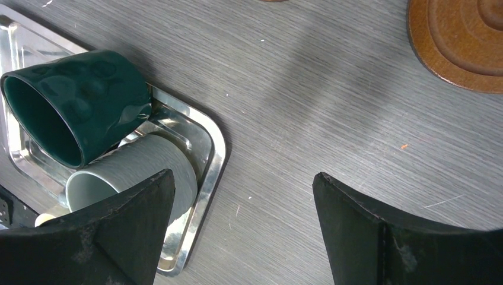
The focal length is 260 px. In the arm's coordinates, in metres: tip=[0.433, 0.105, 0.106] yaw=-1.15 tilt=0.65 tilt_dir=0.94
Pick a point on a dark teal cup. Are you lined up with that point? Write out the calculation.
Dark teal cup: at (78, 97)
Going straight down, the gripper lands at: (281, 135)
Gap right in the picture: about -0.149 m
Gap up in the picture: about 0.037 m
Picture right, in the arm's axes = (cos(yaw), sin(yaw)) = (cos(-1.15), sin(-1.15)) = (0.408, -0.913)
Picture up, in the arm's axes = (-sin(yaw), cos(yaw)) = (0.913, 0.408)
Move = gap right * picture right + gap up * picture up = -0.149 * (0.408, -0.913) + 0.037 * (0.913, 0.408) = (-0.027, 0.151) m
Target = tip + move = (0.433, 0.105) + (-0.027, 0.151) = (0.406, 0.256) m
Distance to move = sqrt((-0.027)^2 + 0.151^2) = 0.153 m
Lined up (within 0.02 m)? 0.153 >= 0.02, so no
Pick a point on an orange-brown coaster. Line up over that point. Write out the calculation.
Orange-brown coaster: at (455, 26)
Going straight down, the gripper lands at: (281, 135)
Gap right in the picture: about 0.109 m
Gap up in the picture: about 0.084 m
Picture right, in the arm's axes = (cos(yaw), sin(yaw)) = (cos(-1.15), sin(-1.15)) = (0.408, -0.913)
Picture up, in the arm's axes = (-sin(yaw), cos(yaw)) = (0.913, 0.408)
Move = gap right * picture right + gap up * picture up = 0.109 * (0.408, -0.913) + 0.084 * (0.913, 0.408) = (0.121, -0.065) m
Target = tip + move = (0.433, 0.105) + (0.121, -0.065) = (0.554, 0.040) m
Distance to move = sqrt(0.121^2 + (-0.065)^2) = 0.137 m
Lined up to begin with (within 0.02 m)? 0.137 >= 0.02, so no
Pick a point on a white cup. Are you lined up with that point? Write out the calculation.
White cup: at (150, 154)
Going straight down, the gripper lands at: (281, 135)
Gap right in the picture: about -0.119 m
Gap up in the picture: about -0.021 m
Picture right, in the arm's axes = (cos(yaw), sin(yaw)) = (cos(-1.15), sin(-1.15)) = (0.408, -0.913)
Picture up, in the arm's axes = (-sin(yaw), cos(yaw)) = (0.913, 0.408)
Move = gap right * picture right + gap up * picture up = -0.119 * (0.408, -0.913) + (-0.021) * (0.913, 0.408) = (-0.068, 0.100) m
Target = tip + move = (0.433, 0.105) + (-0.068, 0.100) = (0.365, 0.205) m
Distance to move = sqrt((-0.068)^2 + 0.100^2) = 0.121 m
Lined up (within 0.02 m)? 0.121 >= 0.02, so no
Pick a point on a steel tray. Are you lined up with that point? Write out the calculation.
Steel tray: at (32, 46)
Going straight down, the gripper lands at: (281, 135)
Gap right in the picture: about -0.319 m
Gap up in the picture: about 0.083 m
Picture right, in the arm's axes = (cos(yaw), sin(yaw)) = (cos(-1.15), sin(-1.15)) = (0.408, -0.913)
Picture up, in the arm's axes = (-sin(yaw), cos(yaw)) = (0.913, 0.408)
Move = gap right * picture right + gap up * picture up = -0.319 * (0.408, -0.913) + 0.083 * (0.913, 0.408) = (-0.054, 0.325) m
Target = tip + move = (0.433, 0.105) + (-0.054, 0.325) = (0.379, 0.430) m
Distance to move = sqrt((-0.054)^2 + 0.325^2) = 0.329 m
Lined up (within 0.02 m)? 0.329 >= 0.02, so no
